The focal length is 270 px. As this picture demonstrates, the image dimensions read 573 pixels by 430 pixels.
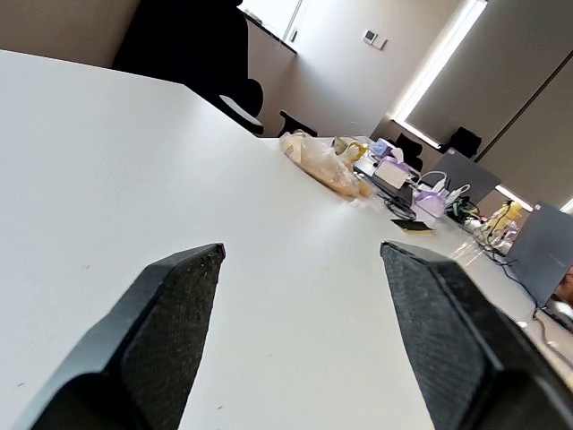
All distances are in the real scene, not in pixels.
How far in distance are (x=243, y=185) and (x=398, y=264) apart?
0.314 meters

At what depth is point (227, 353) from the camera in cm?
17.9

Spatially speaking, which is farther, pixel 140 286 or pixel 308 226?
pixel 308 226

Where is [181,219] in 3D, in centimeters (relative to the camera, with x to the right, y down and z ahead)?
(-10.8, -1.3, 25.7)

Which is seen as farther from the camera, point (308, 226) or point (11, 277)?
point (308, 226)

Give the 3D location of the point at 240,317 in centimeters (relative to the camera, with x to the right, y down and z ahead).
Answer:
(-4.2, 6.4, 20.6)

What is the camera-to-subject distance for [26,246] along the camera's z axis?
0.539 feet

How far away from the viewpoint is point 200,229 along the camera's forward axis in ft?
0.850

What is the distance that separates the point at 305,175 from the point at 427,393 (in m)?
0.511

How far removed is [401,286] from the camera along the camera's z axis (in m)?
0.084

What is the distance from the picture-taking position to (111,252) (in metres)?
0.193

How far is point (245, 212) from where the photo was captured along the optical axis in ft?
1.061

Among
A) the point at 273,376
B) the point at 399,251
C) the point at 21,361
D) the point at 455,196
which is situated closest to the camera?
the point at 399,251

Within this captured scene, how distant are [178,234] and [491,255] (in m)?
1.048

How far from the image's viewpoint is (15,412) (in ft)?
0.359

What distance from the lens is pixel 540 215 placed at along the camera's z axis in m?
0.876

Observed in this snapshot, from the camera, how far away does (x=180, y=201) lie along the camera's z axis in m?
0.276

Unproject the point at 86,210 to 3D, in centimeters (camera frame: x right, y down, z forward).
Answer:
(-16.1, -1.7, 20.9)

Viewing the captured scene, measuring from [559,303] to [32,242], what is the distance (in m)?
1.261

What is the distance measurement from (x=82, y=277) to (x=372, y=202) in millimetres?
611

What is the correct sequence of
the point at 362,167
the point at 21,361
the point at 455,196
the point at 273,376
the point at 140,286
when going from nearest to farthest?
the point at 140,286 → the point at 21,361 → the point at 273,376 → the point at 362,167 → the point at 455,196

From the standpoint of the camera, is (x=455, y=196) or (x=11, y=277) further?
(x=455, y=196)

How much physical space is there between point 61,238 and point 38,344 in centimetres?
7.7
